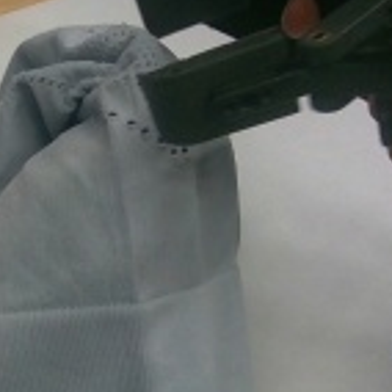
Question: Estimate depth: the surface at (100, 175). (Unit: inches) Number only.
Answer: 7.9

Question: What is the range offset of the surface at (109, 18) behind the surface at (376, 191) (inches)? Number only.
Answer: 4.1

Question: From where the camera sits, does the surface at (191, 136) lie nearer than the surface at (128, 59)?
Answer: Yes

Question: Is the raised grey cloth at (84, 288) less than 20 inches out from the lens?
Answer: Yes

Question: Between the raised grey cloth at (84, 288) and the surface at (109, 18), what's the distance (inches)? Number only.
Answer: 15.8

